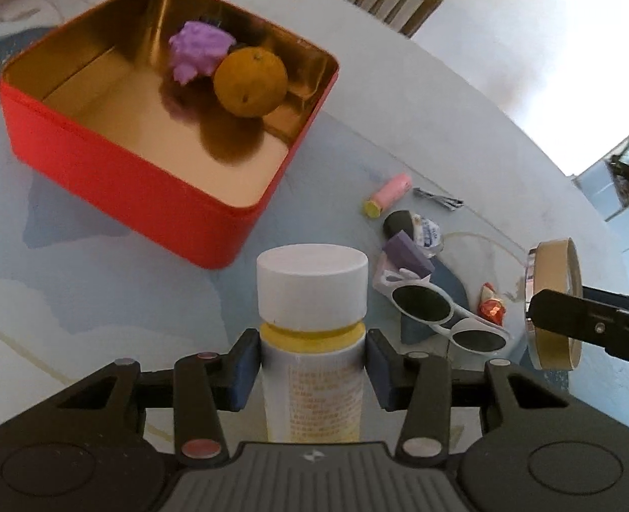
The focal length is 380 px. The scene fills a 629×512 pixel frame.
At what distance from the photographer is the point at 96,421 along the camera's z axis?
6.2 centimetres

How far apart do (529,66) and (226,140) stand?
3.872 ft

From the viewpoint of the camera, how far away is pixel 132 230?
0.206 metres

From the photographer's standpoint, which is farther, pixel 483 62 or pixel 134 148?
pixel 483 62

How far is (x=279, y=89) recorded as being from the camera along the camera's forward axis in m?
0.243

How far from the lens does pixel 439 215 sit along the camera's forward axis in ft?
1.110

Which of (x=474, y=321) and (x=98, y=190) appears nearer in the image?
(x=98, y=190)

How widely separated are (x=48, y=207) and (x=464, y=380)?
23.1 cm

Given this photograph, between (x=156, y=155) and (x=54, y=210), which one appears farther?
(x=156, y=155)

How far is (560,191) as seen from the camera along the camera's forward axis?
0.529 meters

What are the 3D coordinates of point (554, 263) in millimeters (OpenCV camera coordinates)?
(121, 5, 162)

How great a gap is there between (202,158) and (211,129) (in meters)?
0.030

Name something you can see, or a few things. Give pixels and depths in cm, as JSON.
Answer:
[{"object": "pink tube", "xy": [387, 194], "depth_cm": 29.8}, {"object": "white bottle", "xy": [311, 315], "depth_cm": 12.2}, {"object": "metal clip", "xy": [440, 200], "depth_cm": 33.9}, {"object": "red candy", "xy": [492, 307], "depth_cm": 28.5}, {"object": "open red tin", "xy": [125, 164], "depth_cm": 16.0}, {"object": "purple block", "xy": [407, 254], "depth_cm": 25.7}]

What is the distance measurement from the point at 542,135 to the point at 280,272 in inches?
55.54

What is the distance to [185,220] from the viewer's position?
181mm

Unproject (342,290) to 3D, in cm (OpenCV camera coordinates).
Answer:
(0.9, 1.1, 12.1)

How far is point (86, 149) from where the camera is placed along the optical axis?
0.520ft

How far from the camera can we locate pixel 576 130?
1.074m
